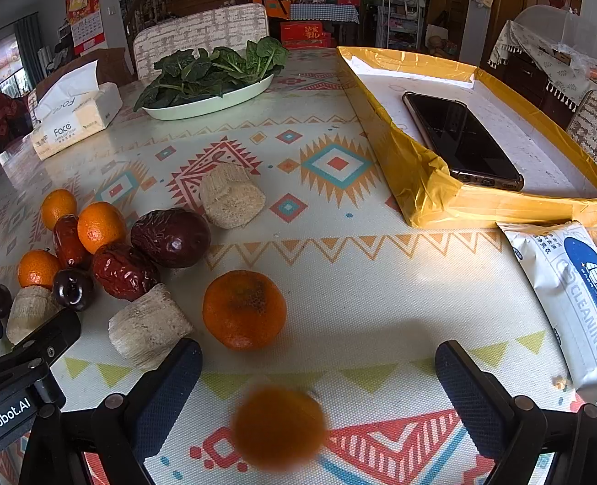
Q1. What's the depth of the surface at x=217, y=173 in this frame? Answer in a sentence.
A1. The camera is separated from the surface at x=217, y=173 by 14.6 cm.

Q2. Quick one: depth of the surface at x=392, y=132? Answer in a sentence.
A2. The depth of the surface at x=392, y=132 is 14.8 cm.

Q3. Does the surface at x=244, y=474 appear deeper in the image than the surface at x=536, y=109?
A3. Nope.

Q4. Work out how far the surface at x=268, y=257 is from the camera's viewpoint. Answer in a sentence.
A4. The camera is separated from the surface at x=268, y=257 by 14.7 cm.

Q5. Estimate the camera's range to the surface at x=512, y=338. Answer in a sentence.
A5. Judging by eye, the surface at x=512, y=338 is 10.5 cm from the camera.

Q6. What is the true 3D distance from the surface at x=536, y=109 to the surface at x=321, y=351? Answer in a sentence.
A6. distance from the surface at x=536, y=109 to the surface at x=321, y=351 is roughly 35.9 cm

Q7. What's the depth to the surface at x=321, y=351? Answer in a sentence.
A7. In camera coordinates, the surface at x=321, y=351 has a depth of 11.3 cm.

